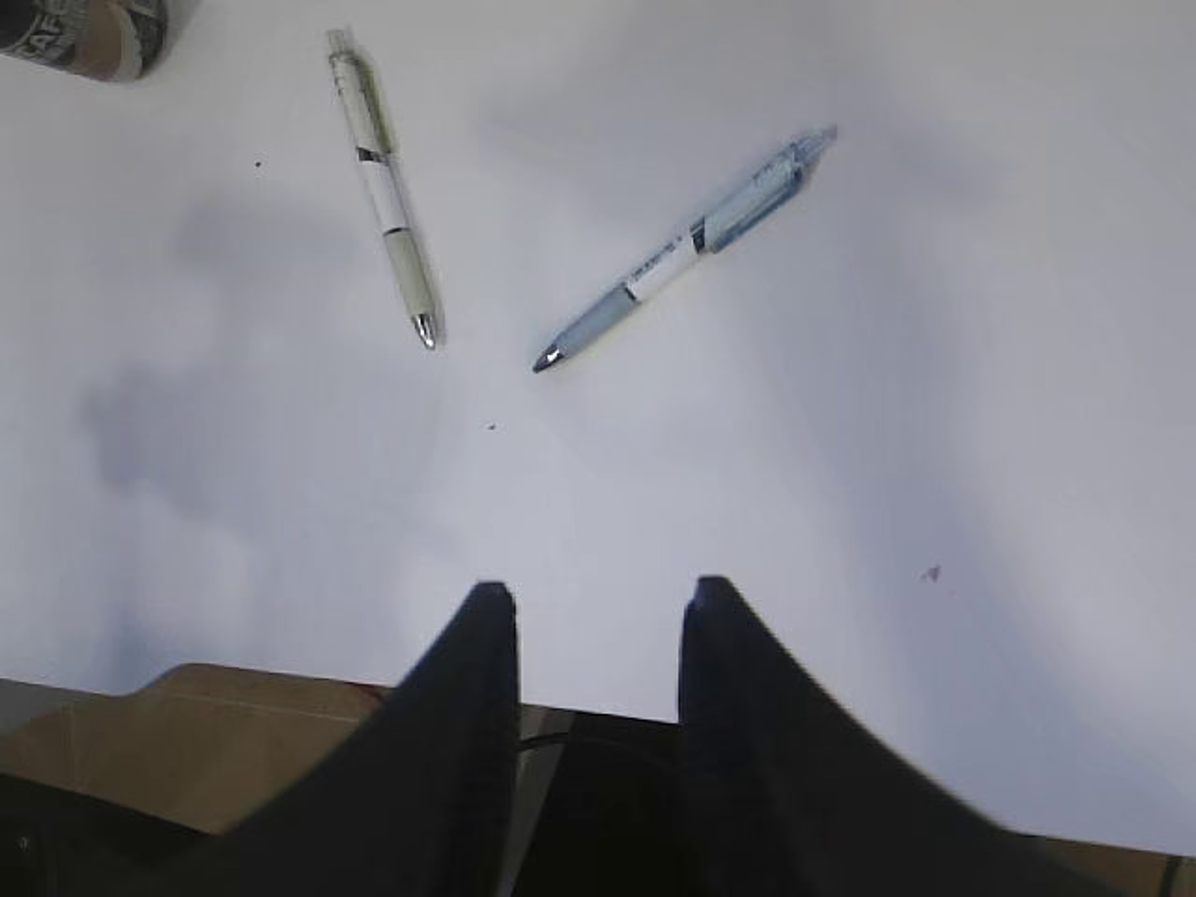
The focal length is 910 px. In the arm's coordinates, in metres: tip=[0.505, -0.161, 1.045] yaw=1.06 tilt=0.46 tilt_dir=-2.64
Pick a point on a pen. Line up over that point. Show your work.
Pen: at (778, 182)
Going straight down, the gripper lands at: (835, 361)
Error right in the image ~ -0.024 m
Error up in the image ~ 0.068 m
Image right, in the arm's axes = (cos(yaw), sin(yaw)) = (cos(1.06), sin(1.06)) = (0.489, 0.872)
Image up, in the arm's axes = (-sin(yaw), cos(yaw)) = (-0.872, 0.489)
Move = error right * image right + error up * image up = -0.024 * (0.489, 0.872) + 0.068 * (-0.872, 0.489) = (-0.071, 0.012) m
Goal = tip + move = (0.505, -0.161) + (-0.071, 0.012) = (0.434, -0.149) m
Length of the move = sqrt((-0.071)**2 + 0.012**2) = 0.072 m
Lined up already (within 0.02 m)? 0.072 >= 0.02, so no
